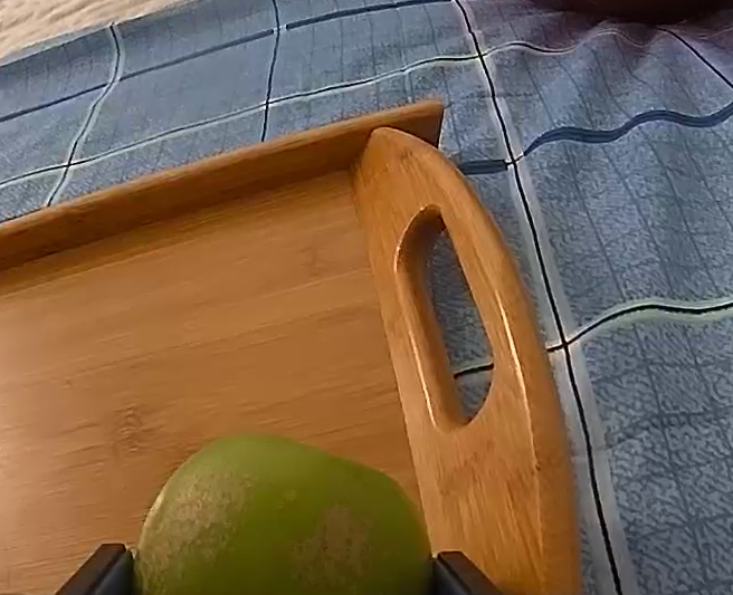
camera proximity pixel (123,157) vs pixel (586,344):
pixel (586,344)
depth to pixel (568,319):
24.1 centimetres
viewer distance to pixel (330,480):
12.4 centimetres
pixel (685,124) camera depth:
31.0 centimetres
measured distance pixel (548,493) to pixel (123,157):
30.4 centimetres
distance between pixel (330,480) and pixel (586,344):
12.8 centimetres
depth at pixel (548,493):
16.3 centimetres
